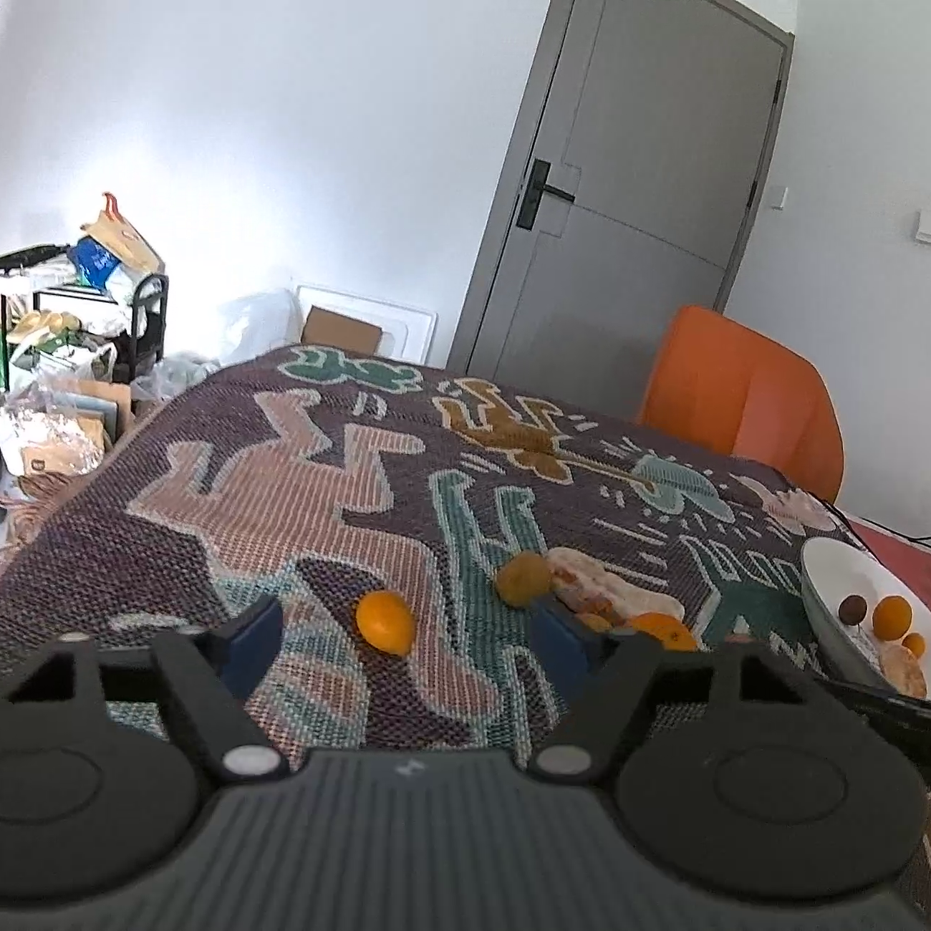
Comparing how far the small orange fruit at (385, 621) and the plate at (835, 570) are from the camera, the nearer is the small orange fruit.
